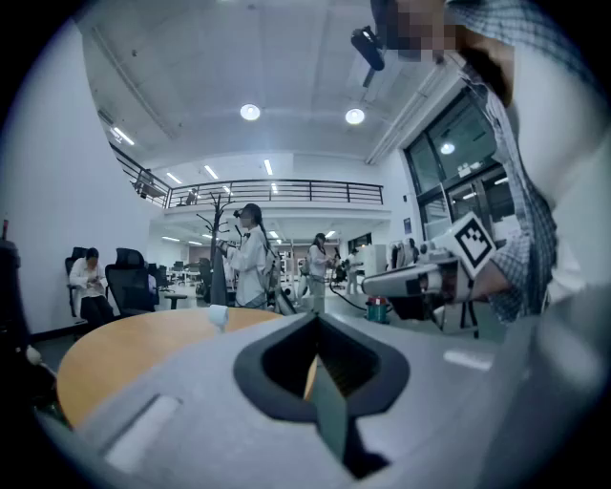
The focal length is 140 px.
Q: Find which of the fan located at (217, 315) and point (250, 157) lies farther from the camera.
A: Point (250, 157)
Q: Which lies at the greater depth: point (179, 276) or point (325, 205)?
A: Point (179, 276)
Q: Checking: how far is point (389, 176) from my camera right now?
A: 12.8 ft
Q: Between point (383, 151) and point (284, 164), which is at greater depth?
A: Point (284, 164)
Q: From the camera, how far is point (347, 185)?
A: 13.6 ft
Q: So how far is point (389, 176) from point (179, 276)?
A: 28.4 ft
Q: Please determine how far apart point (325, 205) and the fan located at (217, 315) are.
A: 11.9 ft
